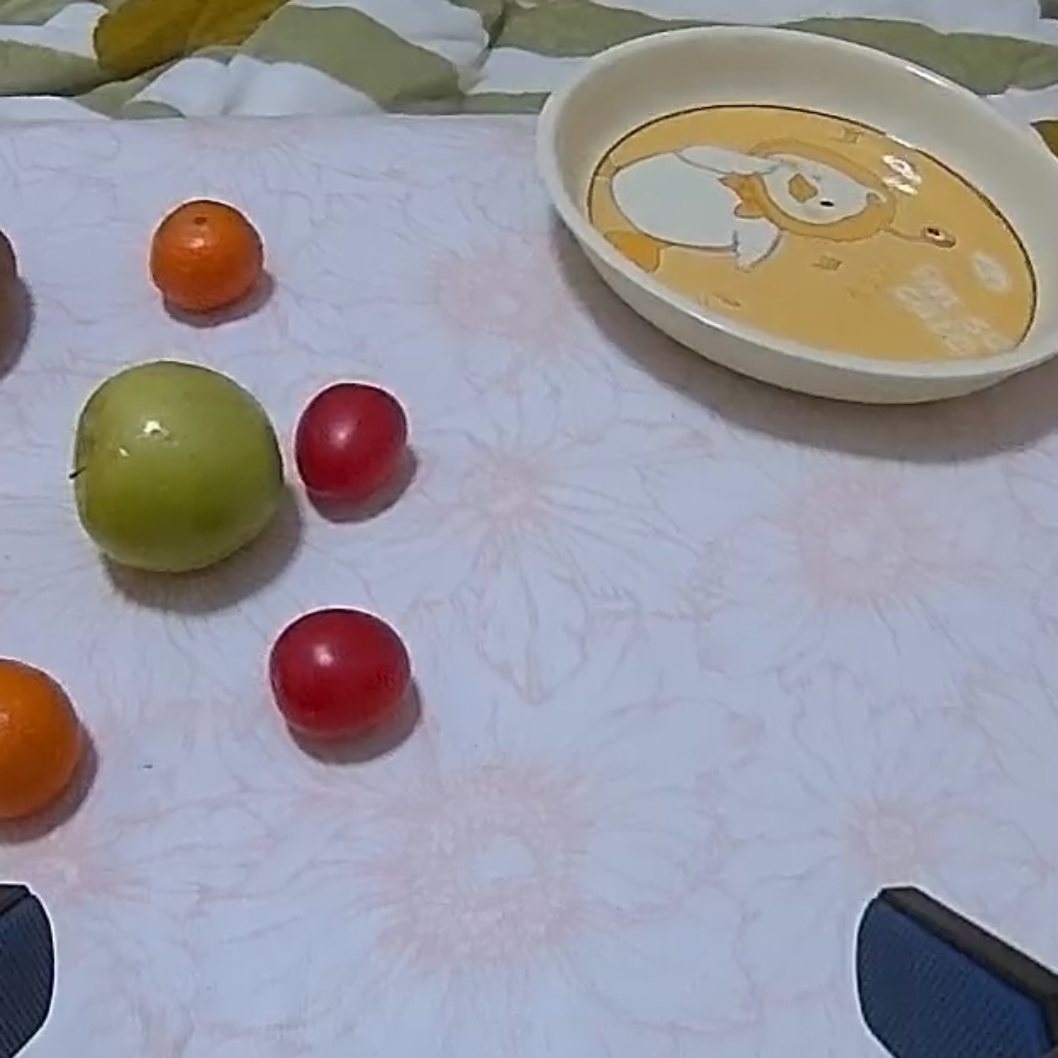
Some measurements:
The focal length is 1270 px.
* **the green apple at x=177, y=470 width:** 53 millimetres
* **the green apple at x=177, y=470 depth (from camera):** 306 millimetres
